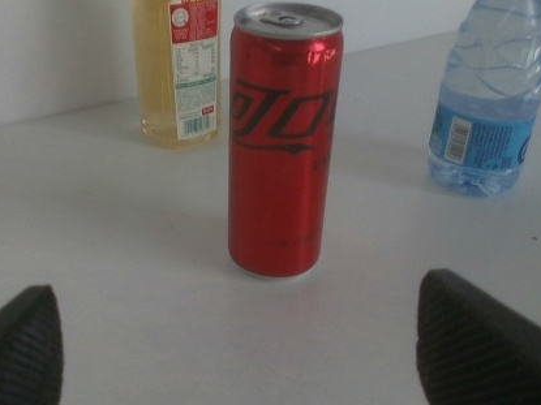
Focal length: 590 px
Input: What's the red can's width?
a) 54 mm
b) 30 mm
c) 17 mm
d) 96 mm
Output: a) 54 mm
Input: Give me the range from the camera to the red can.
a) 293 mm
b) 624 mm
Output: a) 293 mm
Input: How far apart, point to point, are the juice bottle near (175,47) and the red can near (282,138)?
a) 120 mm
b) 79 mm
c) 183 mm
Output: c) 183 mm
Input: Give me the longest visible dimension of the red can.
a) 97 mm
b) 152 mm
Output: b) 152 mm
